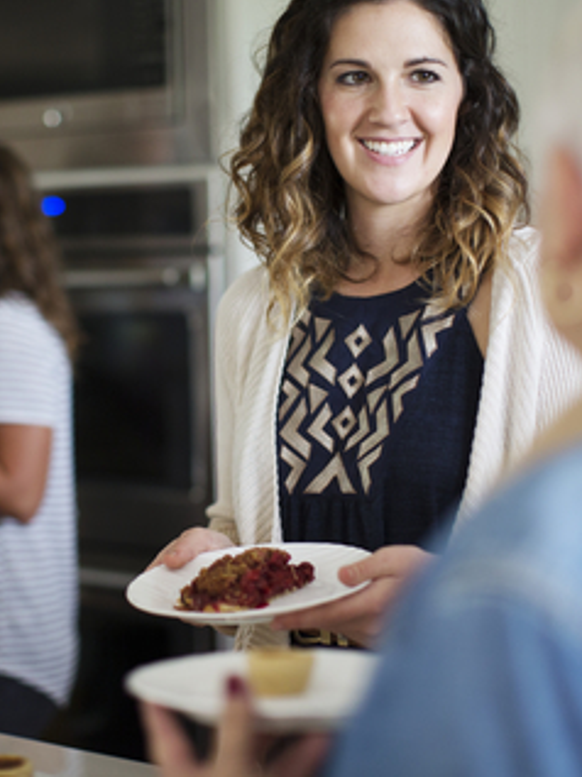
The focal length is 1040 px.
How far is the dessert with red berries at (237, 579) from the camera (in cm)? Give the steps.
Opposite edges: (181, 588), (314, 577)
Actual size: about 14.2 cm
Size in pixels = sqrt((314 - 181)^2 + (588 - 577)^2) = 133 px
Depth = focal length * actual size / size in pixels = 1040 * 14.2 / 133 = 111.0 cm
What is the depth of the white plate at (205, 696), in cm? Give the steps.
Opposite edges: (125, 688), (368, 688)
Actual size: about 15.3 cm
Size in pixels = 368 - 125 = 243 px
Depth = focal length * actual size / size in pixels = 1040 * 15.3 / 243 = 65.5 cm
